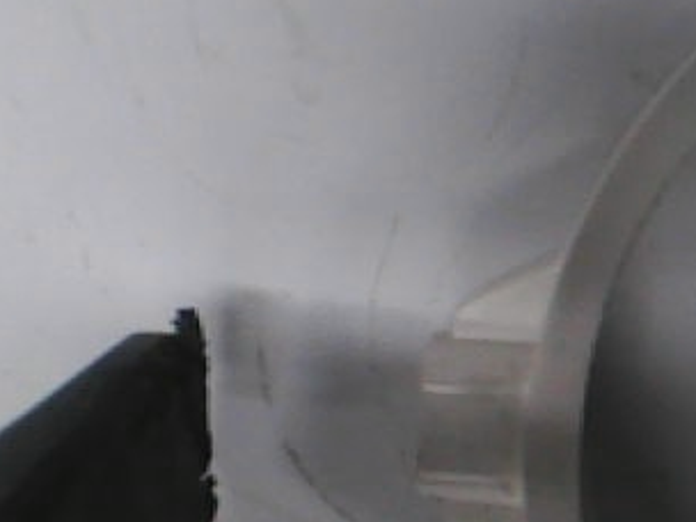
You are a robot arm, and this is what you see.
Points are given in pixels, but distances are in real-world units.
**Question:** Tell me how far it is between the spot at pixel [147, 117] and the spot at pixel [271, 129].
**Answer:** 0.6 inches

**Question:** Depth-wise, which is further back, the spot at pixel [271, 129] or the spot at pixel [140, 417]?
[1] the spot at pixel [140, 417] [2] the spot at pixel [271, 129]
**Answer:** [2] the spot at pixel [271, 129]

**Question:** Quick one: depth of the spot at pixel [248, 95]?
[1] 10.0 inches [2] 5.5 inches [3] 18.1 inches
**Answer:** [2] 5.5 inches

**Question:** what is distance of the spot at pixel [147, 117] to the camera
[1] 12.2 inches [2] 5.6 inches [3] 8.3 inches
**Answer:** [2] 5.6 inches

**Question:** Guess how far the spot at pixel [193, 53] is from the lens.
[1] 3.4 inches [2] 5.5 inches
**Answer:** [2] 5.5 inches

